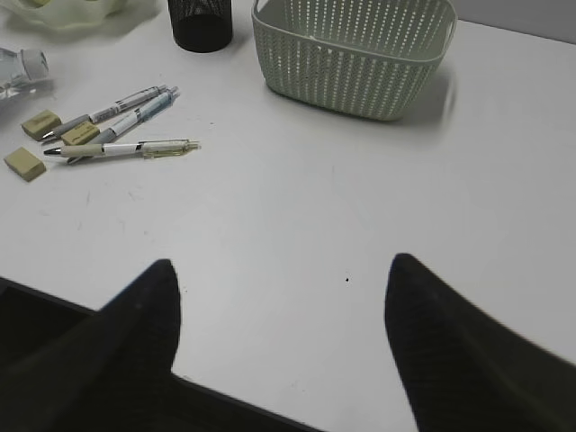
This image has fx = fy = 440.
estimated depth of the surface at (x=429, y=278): 10.4 centimeters
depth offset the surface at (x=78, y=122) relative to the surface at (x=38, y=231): 7.2 centimeters
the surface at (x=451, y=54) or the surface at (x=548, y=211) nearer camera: the surface at (x=548, y=211)
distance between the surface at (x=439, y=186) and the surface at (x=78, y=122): 37.2 centimeters
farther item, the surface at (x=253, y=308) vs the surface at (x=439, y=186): the surface at (x=439, y=186)
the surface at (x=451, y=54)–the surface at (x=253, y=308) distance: 43.1 centimeters
